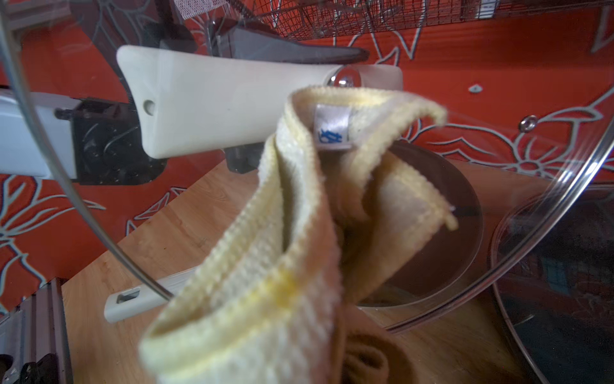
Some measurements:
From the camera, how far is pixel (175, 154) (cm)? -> Looks like 12.9cm.
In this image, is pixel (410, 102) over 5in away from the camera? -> No.
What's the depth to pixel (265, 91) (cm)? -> 12.2cm.
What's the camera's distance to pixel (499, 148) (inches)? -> Its depth is about 16.6in.
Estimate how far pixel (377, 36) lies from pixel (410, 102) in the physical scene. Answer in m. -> Roughly 0.480m in a straight line.
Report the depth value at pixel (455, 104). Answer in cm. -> I'd estimate 42.8cm.
